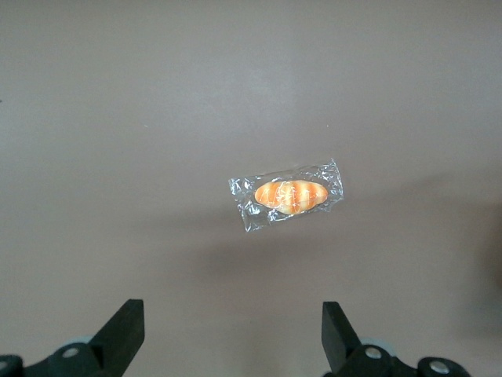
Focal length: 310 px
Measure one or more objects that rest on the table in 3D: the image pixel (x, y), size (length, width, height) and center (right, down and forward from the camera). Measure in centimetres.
1. plastic wrapped bread: [262, 200]; [19.9, 10.0, 3.1]; [7.0, 1.2, 55.7] cm

